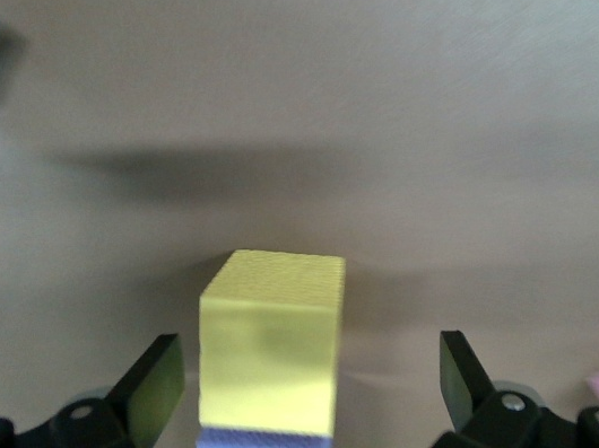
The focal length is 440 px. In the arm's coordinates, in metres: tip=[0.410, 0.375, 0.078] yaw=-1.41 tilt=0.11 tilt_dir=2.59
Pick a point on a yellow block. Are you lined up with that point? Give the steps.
Yellow block: pixel (274, 340)
Spot straight below the gripper: (314, 333)
Gap right in the image ≈ -0.016 m
Gap up in the image ≈ -0.003 m
Image right, in the arm's axes = (cos(yaw), sin(yaw)) = (cos(-1.41), sin(-1.41)) = (0.160, -0.987)
Image up, in the arm's axes = (-sin(yaw), cos(yaw)) = (0.987, 0.160)
Move = gap right × image right + gap up × image up = -0.016 × (0.160, -0.987) + (-0.003) × (0.987, 0.160) = (-0.006, 0.015) m
Target = tip + move = (0.410, 0.375) + (-0.006, 0.015) = (0.404, 0.390) m
Distance to move = √((-0.006)² + 0.015²) = 0.016 m
Lined up (within 0.02 m)? 0.016 < 0.02, so yes
